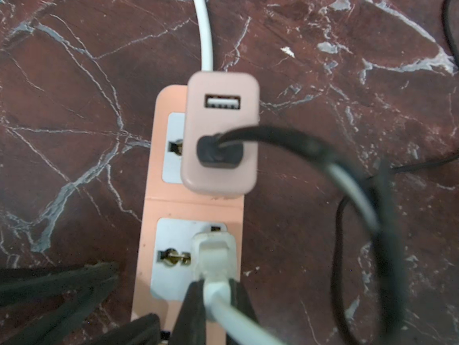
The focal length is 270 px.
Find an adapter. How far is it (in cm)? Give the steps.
Position in the image: (223, 94)
Edge pixels: (216, 195), (226, 72)
Apparent size = sqrt((226 - 216)^2 + (195 - 72)^2) = 123 px
Real size: about 4.2 cm
Distance = focal length * real size / apparent size = 270 * 4.2 / 123 = 9.2 cm
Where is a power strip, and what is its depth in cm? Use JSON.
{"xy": [180, 213], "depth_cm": 13.2}
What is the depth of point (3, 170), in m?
0.168
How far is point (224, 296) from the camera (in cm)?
8.4
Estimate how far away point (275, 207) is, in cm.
16.0
